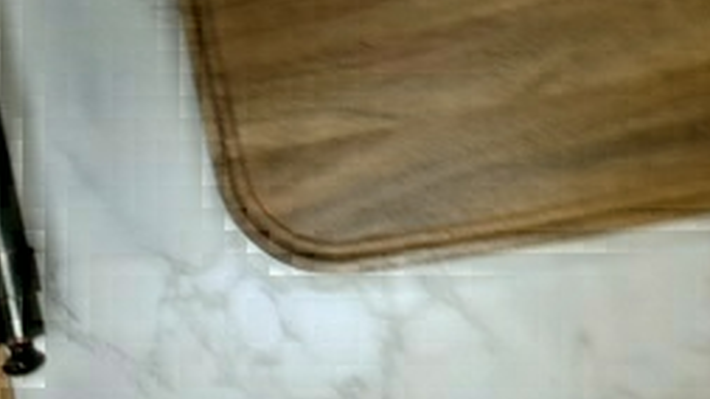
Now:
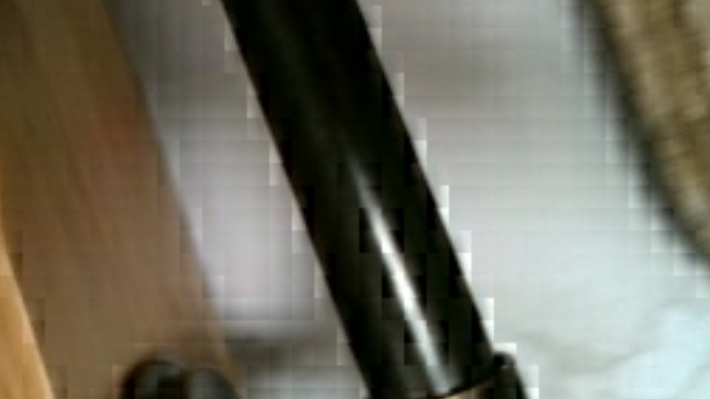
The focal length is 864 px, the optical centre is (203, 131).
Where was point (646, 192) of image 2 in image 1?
[219, 190]
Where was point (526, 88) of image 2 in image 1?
[172, 133]
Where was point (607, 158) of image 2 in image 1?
[204, 172]
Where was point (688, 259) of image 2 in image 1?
[233, 224]
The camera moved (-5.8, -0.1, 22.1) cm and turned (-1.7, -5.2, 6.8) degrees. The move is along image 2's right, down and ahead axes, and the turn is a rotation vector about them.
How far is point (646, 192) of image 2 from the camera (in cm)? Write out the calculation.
Match in image 1: (219, 190)
Lens distortion: small
With the camera's turn undone = (219, 190) rotated by (1.7, 5.2, -6.8) degrees = (303, 158)
Disparity in x = 303 − 646 = -343 px
Pixels from centre = 303 − 203 = 100 px
Depth = (focal length × move right − pixels from centre × move ahead) / disparity = (864 × (-5.8) − 100 × 22.1) / (-343) = (-5011.2 − 2210) / (-343) = -7221.2 / (-343) = 21.1 cm
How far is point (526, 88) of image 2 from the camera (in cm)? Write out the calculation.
Match in image 1: (172, 133)
Lens distortion: small
With the camera's turn undone = (172, 133) rotated by (1.7, 5.2, -6.8) degrees = (249, 106)
Disparity in x = 249 − 526 = -277 px
Pixels from centre = 249 − 203 = 46 px
Depth = (focal length × move right − pixels from centre × move ahead) / disparity = (864 × (-5.8) − 46 × 22.1) / (-277) = (-5011.2 − 1016.6) / (-277) = -6027.8 / (-277) = 21.8 cm
